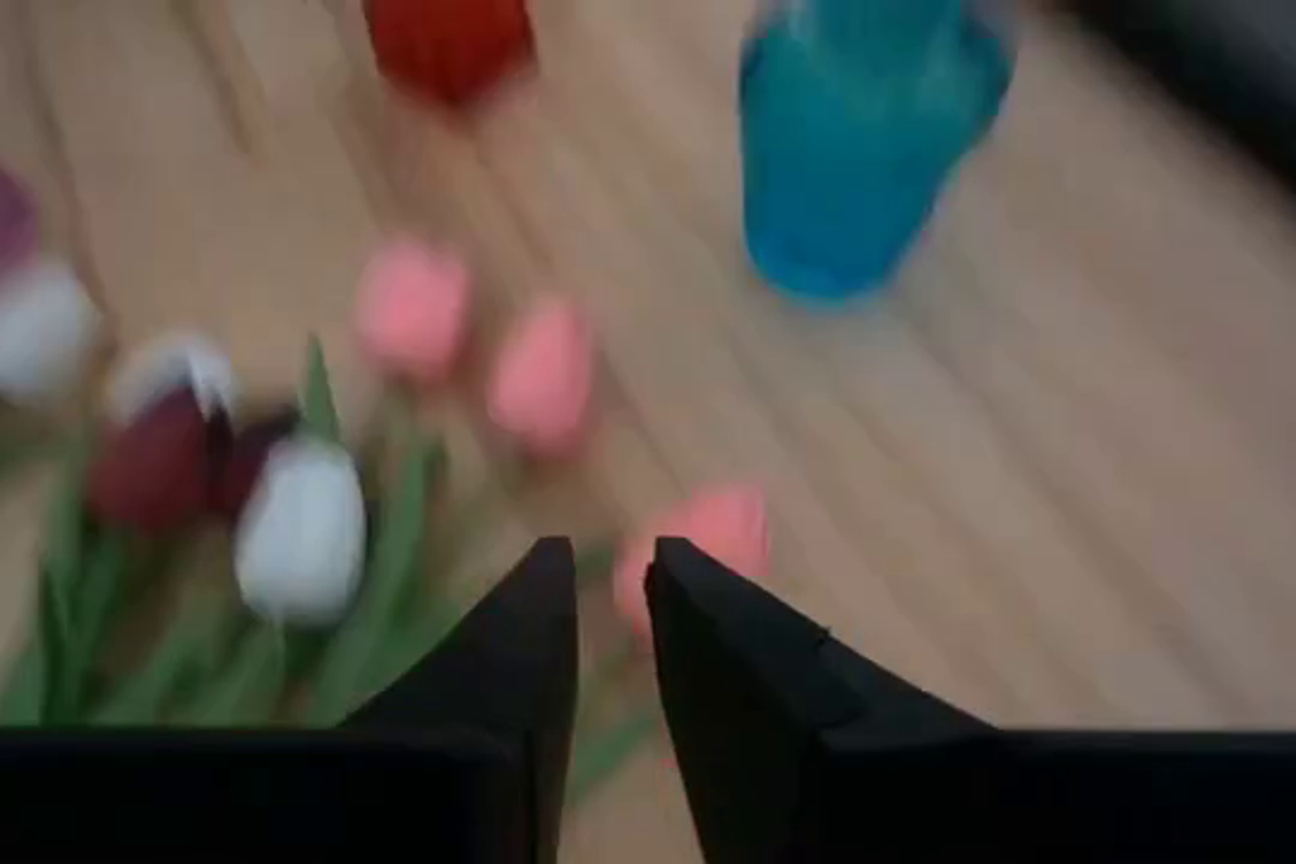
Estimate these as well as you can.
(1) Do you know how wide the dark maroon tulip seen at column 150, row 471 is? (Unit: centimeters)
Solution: Somewhere near 3.3 cm.
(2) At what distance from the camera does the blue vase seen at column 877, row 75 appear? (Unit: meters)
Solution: 0.188 m from the camera.
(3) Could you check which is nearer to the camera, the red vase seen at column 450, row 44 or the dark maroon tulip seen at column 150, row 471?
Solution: I'd say the dark maroon tulip.
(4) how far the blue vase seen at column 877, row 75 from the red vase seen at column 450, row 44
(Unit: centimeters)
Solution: Around 16.9 cm.
